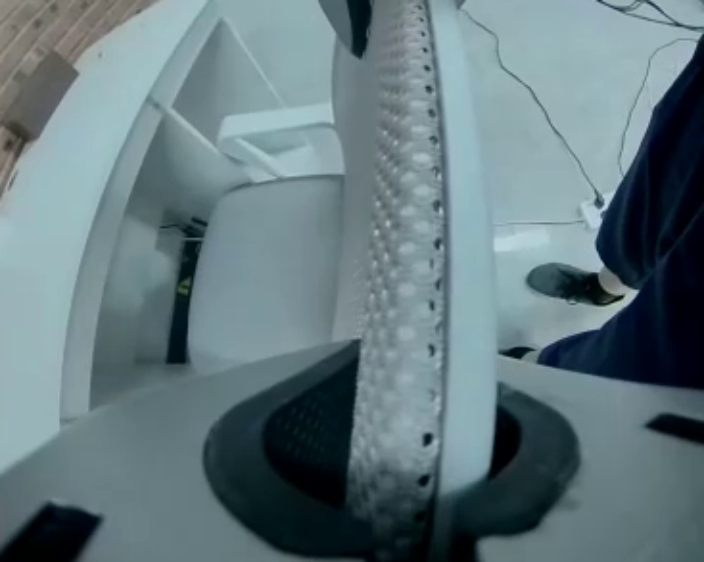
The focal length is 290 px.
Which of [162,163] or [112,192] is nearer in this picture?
[112,192]

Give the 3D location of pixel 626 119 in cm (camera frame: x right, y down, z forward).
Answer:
(105.3, -54.3, 70.5)

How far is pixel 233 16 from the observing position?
883 mm

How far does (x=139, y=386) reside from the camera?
0.599 metres

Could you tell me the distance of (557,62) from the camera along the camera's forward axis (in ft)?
2.672

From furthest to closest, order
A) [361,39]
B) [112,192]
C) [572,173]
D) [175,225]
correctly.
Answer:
[175,225], [572,173], [112,192], [361,39]

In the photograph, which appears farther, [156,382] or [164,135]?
[156,382]

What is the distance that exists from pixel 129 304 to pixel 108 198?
567 mm

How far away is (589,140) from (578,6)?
989mm

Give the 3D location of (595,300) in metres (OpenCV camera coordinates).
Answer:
(0.627, 0.087, 0.630)

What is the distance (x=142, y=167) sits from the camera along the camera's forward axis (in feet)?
1.971

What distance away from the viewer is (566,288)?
675 mm

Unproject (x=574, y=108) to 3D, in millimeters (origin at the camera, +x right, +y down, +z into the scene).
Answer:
(850, -606, 776)

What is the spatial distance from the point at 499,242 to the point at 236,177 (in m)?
0.758

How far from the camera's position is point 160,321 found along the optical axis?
94.7 centimetres

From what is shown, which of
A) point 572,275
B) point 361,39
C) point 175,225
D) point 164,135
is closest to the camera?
point 361,39

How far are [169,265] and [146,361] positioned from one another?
0.337 meters

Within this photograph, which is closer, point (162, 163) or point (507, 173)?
point (162, 163)

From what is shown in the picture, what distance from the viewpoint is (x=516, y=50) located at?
2.870 feet

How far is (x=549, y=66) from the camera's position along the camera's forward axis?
0.822 meters

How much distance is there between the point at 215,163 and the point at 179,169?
11.2 centimetres

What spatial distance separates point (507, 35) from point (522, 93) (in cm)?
40.0

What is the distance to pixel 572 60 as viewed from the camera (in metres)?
0.794
